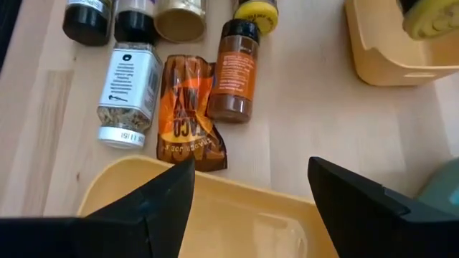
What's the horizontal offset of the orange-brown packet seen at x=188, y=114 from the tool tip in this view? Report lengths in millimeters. Left by 53 mm.
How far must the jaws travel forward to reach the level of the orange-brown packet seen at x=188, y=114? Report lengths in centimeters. Roughly 13.2 cm.
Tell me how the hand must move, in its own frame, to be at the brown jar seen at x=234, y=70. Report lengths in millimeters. Left by 6 mm, up by 29 mm, forward by 141 mm.
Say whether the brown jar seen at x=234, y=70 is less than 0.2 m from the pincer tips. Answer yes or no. Yes.
